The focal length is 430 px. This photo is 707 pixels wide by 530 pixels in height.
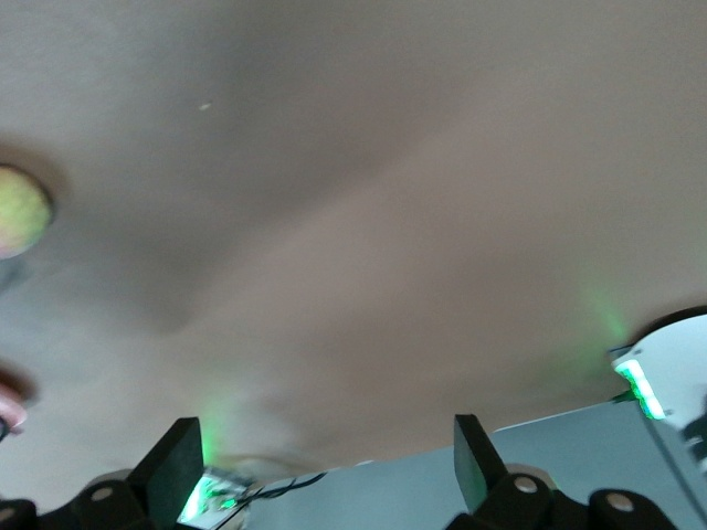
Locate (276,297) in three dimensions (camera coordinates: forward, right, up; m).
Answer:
(0.478, -0.089, -0.034)

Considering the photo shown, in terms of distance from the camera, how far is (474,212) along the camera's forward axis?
1.262ft

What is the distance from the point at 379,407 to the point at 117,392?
0.42m

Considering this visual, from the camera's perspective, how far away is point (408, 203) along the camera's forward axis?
37.5 centimetres

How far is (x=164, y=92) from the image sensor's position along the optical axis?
29.3 cm

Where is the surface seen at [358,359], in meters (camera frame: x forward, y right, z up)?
(0.595, 0.003, -0.129)

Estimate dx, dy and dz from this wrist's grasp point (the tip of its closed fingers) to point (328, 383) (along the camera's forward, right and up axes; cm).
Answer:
(48.9, -3.1, -11.9)

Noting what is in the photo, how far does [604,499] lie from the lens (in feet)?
0.32

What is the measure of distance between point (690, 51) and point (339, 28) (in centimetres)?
23.0

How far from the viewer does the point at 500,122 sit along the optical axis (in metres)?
0.32

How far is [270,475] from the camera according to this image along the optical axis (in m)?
1.05

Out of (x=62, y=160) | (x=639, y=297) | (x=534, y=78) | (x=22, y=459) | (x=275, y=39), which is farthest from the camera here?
(x=22, y=459)

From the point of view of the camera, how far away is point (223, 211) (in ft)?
1.24

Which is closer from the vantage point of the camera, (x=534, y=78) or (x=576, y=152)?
(x=534, y=78)

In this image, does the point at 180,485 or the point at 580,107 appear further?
the point at 580,107

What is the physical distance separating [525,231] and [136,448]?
0.88 metres

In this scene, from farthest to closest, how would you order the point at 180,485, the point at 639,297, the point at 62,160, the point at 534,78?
1. the point at 639,297
2. the point at 62,160
3. the point at 534,78
4. the point at 180,485

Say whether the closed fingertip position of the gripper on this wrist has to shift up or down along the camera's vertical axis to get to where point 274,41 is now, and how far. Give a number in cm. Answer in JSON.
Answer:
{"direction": "up", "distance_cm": 20.3}

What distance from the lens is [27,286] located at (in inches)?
17.91

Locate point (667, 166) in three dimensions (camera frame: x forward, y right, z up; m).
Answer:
(0.348, 0.256, 0.083)

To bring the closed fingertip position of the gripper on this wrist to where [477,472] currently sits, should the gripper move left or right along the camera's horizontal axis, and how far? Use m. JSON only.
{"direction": "right", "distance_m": 0.044}

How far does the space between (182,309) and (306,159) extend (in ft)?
0.86

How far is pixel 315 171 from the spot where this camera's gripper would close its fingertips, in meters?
0.23

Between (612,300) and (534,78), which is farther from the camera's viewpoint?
(612,300)

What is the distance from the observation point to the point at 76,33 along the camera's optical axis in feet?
0.86

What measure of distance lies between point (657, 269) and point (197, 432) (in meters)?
0.49

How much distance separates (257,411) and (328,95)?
59.0 cm
